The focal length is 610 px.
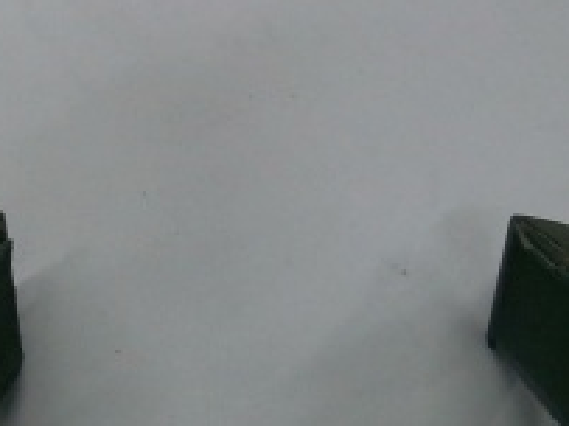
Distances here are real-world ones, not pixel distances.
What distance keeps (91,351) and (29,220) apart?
0.028 metres

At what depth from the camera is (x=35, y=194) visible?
4.25 inches

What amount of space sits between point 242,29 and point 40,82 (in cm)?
4.5

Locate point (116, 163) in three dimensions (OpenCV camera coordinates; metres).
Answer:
(-0.032, -0.009, 0.114)

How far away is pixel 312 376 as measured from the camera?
98 millimetres

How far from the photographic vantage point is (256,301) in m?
0.103

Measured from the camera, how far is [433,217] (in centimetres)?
11.6

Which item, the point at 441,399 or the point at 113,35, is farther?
the point at 113,35

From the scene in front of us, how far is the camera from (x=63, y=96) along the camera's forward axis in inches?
4.72

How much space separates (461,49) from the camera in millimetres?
139

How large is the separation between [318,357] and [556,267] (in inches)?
1.52

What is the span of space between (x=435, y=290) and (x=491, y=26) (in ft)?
0.222

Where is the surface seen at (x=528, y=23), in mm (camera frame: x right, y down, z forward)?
(53, -42, 145)

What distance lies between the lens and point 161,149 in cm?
11.6

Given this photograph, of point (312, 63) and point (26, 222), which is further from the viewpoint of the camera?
point (312, 63)

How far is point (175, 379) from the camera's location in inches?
3.72

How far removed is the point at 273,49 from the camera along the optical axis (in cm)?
13.3

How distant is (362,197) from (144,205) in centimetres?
4.1

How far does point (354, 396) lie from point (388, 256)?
2.7 cm

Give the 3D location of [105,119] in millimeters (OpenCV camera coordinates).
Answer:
(-36, -19, 118)
